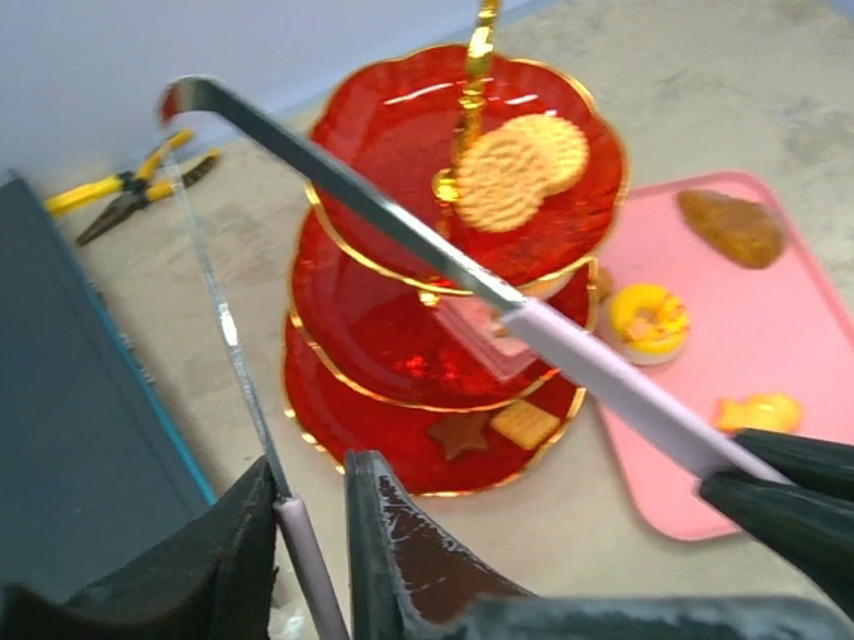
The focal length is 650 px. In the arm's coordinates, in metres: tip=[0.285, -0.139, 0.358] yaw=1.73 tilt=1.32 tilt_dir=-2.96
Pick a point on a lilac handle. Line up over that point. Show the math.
Lilac handle: at (574, 353)
Spot straight below the gripper: (383, 623)
Gap right in the image ≈ 0.058 m
Gap up in the image ≈ 0.020 m
Image right, in the arm's axes = (cos(yaw), sin(yaw)) = (cos(1.73), sin(1.73)) = (-0.159, 0.987)
Image up, in the arm's axes = (-sin(yaw), cos(yaw)) = (-0.987, -0.159)
Move = gap right × image right + gap up × image up = 0.058 × (-0.159, 0.987) + 0.020 × (-0.987, -0.159) = (-0.029, 0.054) m
New position = tip + move = (0.285, -0.139) + (-0.029, 0.054) = (0.256, -0.085) m
Length of the move = √((-0.029)² + 0.054²) = 0.061 m
Lined up before moving (within 0.02 m)? 0.061 ≥ 0.02, so no
